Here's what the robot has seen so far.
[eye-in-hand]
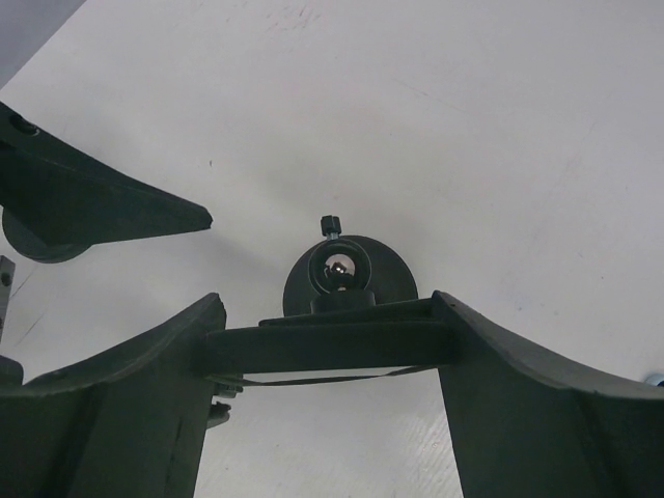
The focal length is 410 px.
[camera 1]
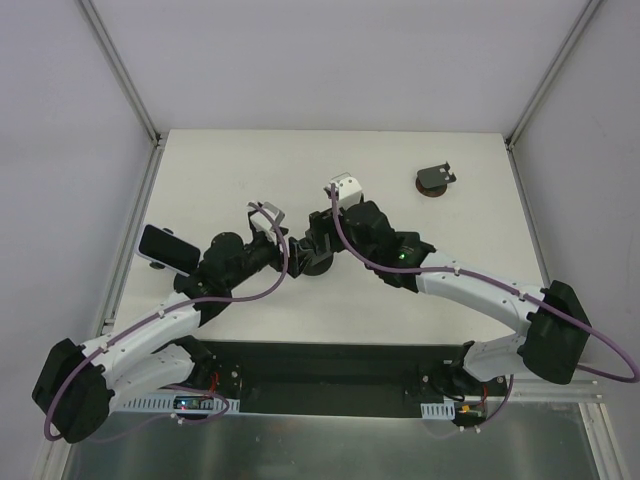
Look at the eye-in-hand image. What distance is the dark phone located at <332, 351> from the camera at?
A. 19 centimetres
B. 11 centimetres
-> B.
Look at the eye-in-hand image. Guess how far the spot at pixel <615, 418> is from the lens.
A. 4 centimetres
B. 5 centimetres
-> B.
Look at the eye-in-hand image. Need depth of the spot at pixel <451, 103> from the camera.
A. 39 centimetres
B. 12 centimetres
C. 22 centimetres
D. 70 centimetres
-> A.
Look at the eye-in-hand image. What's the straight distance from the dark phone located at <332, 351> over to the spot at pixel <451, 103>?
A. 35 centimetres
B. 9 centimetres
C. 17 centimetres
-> A.
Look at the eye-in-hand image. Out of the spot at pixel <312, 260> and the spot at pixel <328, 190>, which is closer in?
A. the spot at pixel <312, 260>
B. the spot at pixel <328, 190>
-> A.
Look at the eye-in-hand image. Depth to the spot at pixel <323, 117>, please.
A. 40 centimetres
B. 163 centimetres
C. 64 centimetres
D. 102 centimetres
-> A.
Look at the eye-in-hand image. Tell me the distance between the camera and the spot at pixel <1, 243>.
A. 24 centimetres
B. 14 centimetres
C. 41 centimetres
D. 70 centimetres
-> C.
